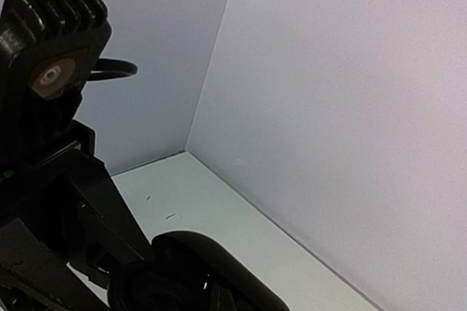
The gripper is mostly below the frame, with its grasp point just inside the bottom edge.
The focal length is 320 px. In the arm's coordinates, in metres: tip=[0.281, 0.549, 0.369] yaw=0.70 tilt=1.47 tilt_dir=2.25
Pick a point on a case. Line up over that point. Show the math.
Case: pixel (240, 280)
Where the gripper would land: below the image
Offset right in the image ≈ 0.018 m
Offset up in the image ≈ 0.010 m
Image right, in the arm's axes = (cos(yaw), sin(yaw)) = (cos(0.70), sin(0.70)) = (0.765, 0.644)
Image up, in the arm's axes = (-sin(yaw), cos(yaw)) = (-0.644, 0.765)
Move = offset right * image right + offset up * image up = 0.018 * (0.765, 0.644) + 0.010 * (-0.644, 0.765) = (0.007, 0.019) m
Target = tip + move = (0.281, 0.549) + (0.007, 0.019) = (0.288, 0.568) m
Length of the move = sqrt(0.007^2 + 0.019^2) = 0.02025 m
Lined up to begin with (within 0.02 m)? 0.02025 >= 0.02, so no
